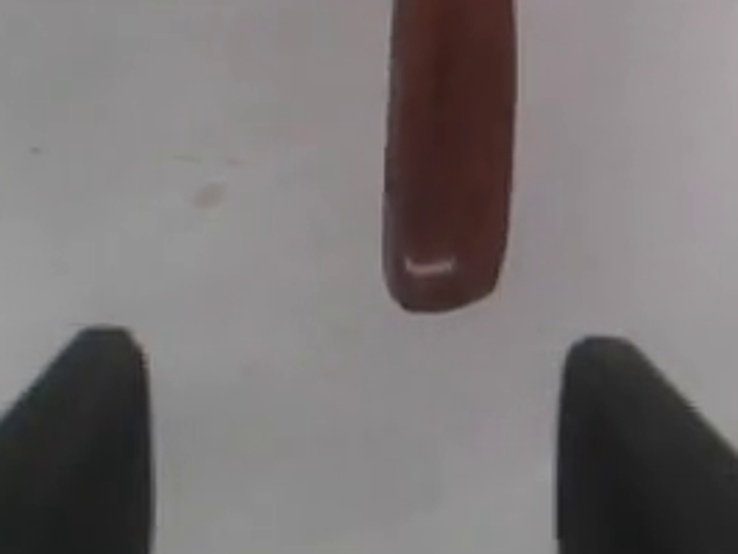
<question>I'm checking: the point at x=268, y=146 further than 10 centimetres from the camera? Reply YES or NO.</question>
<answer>YES</answer>
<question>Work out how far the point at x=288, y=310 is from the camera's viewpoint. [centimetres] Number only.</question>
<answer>27.0</answer>
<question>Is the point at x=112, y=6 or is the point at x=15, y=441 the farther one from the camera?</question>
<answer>point at x=112, y=6</answer>
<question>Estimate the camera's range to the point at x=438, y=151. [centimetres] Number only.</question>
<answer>16.2</answer>
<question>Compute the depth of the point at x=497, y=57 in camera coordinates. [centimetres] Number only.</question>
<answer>15.7</answer>
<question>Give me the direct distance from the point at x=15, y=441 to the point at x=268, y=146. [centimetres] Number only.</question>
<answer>14.6</answer>
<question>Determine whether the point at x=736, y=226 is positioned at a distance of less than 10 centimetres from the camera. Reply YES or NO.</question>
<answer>NO</answer>
